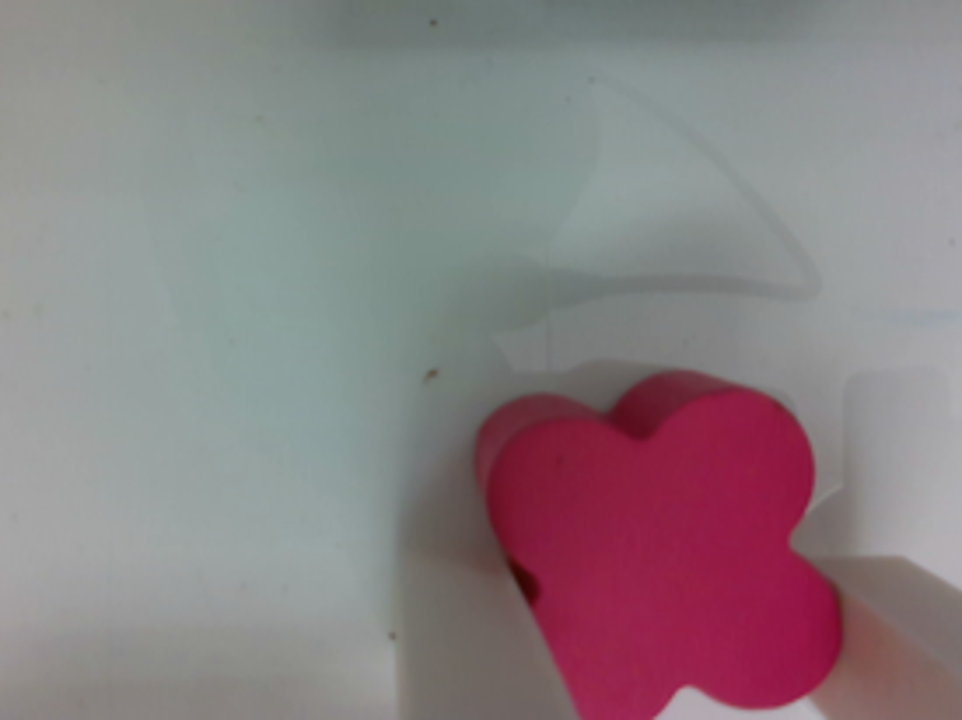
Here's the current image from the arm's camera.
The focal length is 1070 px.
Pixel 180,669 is 0.00m above the tabletop.
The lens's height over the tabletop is 0.15m.
